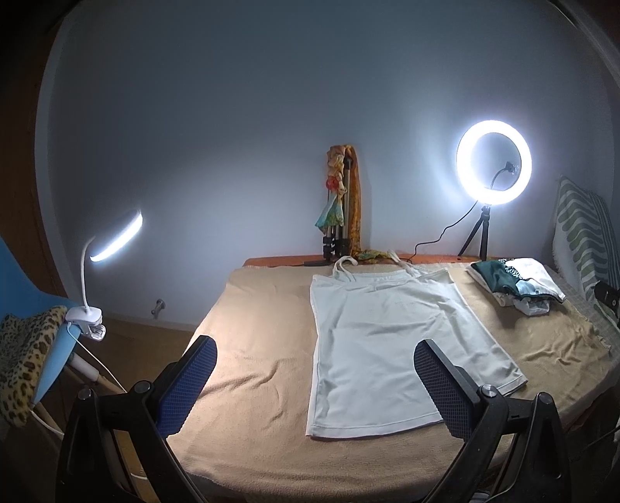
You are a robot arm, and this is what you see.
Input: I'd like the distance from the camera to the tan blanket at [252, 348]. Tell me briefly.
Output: Along the camera's viewing axis, the tan blanket at [252, 348] is 39.3cm out.
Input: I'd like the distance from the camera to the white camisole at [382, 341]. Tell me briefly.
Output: Along the camera's viewing axis, the white camisole at [382, 341] is 39.0cm out.
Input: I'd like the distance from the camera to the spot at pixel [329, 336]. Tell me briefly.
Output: Along the camera's viewing axis, the spot at pixel [329, 336] is 41.0cm out.
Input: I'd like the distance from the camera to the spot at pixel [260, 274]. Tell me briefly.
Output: Along the camera's viewing axis, the spot at pixel [260, 274] is 63.2cm out.
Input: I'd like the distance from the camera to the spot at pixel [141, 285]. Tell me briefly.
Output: Along the camera's viewing axis, the spot at pixel [141, 285] is 84.4cm out.
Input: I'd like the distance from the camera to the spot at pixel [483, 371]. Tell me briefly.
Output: Along the camera's viewing axis, the spot at pixel [483, 371] is 29.3cm out.
